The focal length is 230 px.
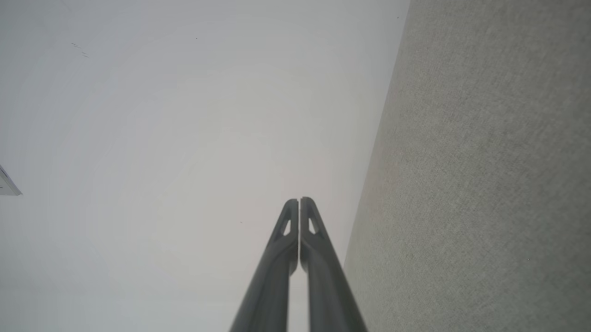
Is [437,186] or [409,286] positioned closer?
[437,186]

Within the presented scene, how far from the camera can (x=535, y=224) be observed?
127mm

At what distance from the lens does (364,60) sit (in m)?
0.51

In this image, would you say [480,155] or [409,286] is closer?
[480,155]

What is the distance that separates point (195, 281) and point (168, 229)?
0.837ft

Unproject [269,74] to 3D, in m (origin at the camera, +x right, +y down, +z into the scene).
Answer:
(-0.059, -0.210, 0.534)

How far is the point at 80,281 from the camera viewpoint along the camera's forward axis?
85.6cm

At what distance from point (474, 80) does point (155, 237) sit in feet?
3.00

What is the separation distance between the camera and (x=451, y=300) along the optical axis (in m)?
0.19

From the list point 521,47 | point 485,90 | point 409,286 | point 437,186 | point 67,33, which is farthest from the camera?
point 67,33

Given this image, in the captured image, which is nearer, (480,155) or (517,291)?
(517,291)

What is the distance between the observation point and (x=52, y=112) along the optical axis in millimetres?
579

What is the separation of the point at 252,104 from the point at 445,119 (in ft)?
1.47

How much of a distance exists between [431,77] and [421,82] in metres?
0.02

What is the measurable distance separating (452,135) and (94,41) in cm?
69.7

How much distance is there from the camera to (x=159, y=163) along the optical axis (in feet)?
2.09

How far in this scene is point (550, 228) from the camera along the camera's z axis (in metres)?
0.12

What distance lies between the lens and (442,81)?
21.4 cm

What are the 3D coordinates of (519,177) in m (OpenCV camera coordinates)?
(0.138, 0.008, 0.137)

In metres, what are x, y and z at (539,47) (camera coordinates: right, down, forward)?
(0.141, -0.068, 0.124)

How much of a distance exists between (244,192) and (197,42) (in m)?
0.40

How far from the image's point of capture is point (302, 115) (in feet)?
1.89

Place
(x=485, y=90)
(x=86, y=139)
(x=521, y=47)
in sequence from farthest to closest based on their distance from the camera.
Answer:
(x=86, y=139), (x=485, y=90), (x=521, y=47)
